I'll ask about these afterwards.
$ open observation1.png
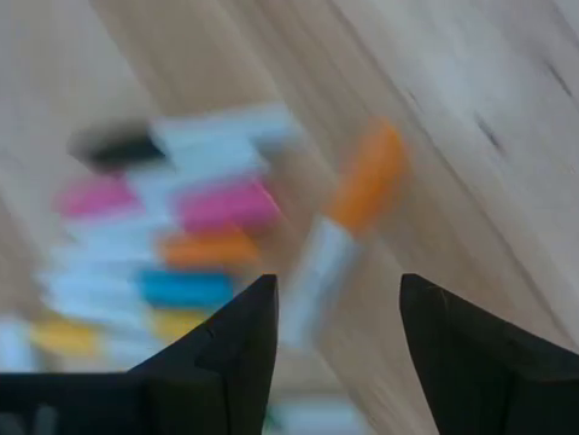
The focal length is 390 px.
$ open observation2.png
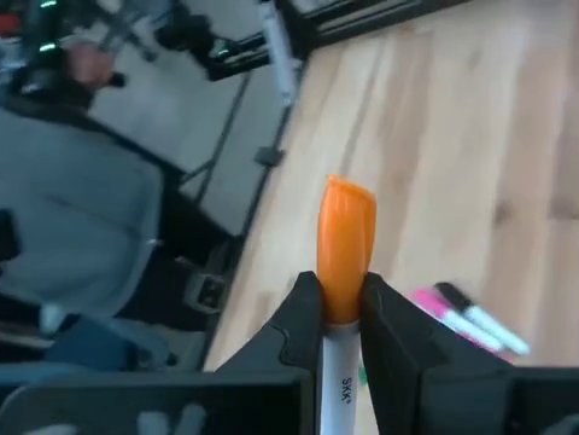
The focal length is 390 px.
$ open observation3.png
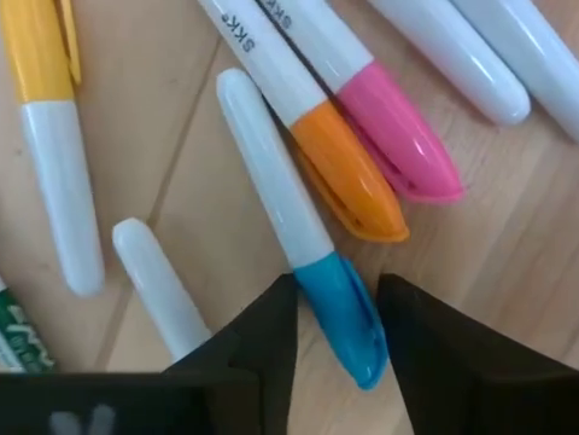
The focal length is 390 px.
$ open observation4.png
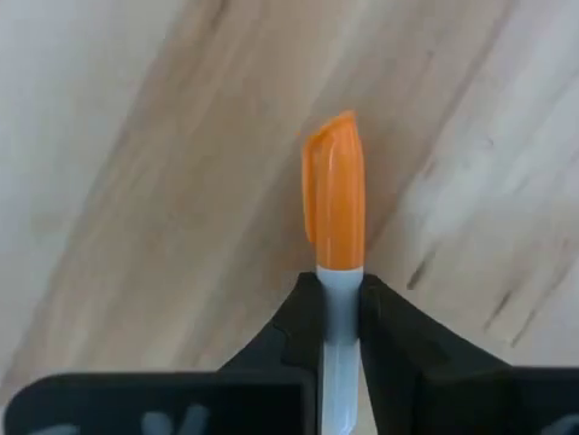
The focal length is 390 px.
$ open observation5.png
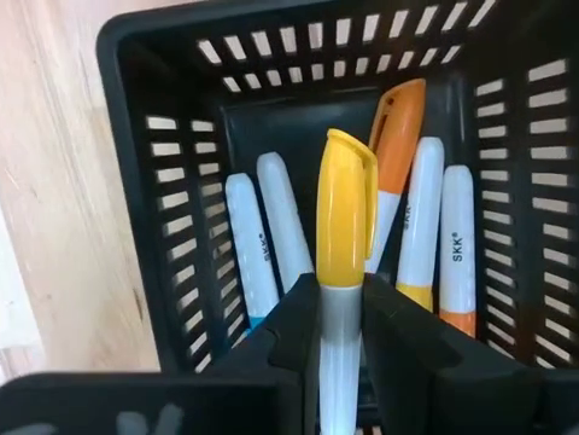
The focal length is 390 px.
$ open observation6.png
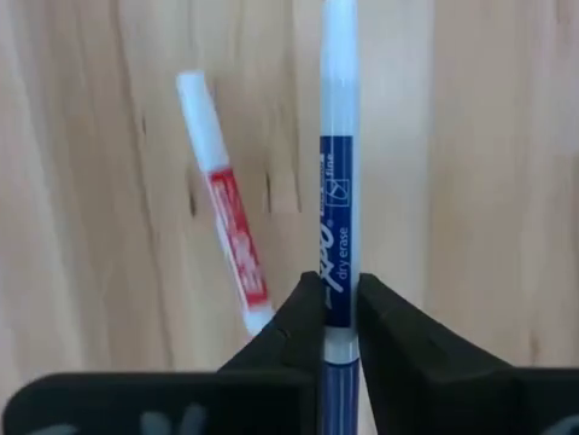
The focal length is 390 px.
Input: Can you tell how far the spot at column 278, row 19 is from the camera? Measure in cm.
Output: 12.1
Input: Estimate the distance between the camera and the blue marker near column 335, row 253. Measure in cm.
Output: 9.1
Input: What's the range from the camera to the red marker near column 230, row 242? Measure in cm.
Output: 13.8
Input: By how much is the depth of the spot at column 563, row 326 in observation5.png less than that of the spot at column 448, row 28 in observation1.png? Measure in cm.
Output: 2.5
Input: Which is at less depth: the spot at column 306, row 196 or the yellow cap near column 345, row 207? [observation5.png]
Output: yellow cap near column 345, row 207
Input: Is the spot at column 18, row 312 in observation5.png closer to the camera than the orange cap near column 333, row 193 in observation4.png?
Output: No
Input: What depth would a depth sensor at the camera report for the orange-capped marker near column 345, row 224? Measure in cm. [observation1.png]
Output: 13.8
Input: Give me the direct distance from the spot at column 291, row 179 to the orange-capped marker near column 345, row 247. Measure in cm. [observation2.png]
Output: 46.6
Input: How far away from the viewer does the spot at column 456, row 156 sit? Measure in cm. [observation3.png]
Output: 9.3
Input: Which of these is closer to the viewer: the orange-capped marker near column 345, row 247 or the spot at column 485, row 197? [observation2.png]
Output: orange-capped marker near column 345, row 247
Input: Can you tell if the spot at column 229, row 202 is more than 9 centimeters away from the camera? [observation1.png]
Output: Yes
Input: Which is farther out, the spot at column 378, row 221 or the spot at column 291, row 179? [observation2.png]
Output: spot at column 291, row 179
